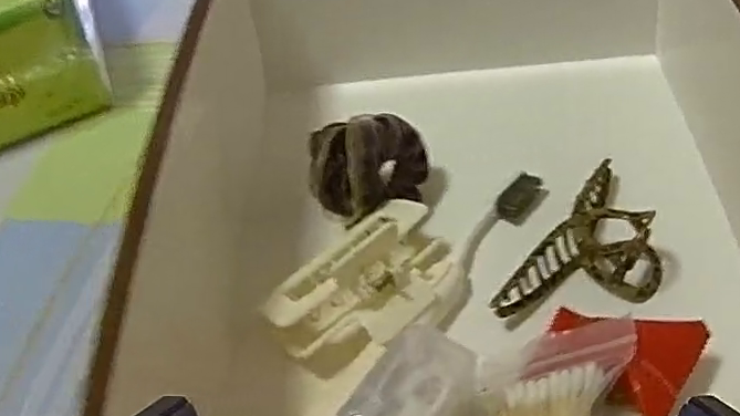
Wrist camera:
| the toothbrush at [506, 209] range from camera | 395 mm |
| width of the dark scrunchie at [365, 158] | 60 mm |
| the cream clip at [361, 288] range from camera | 342 mm |
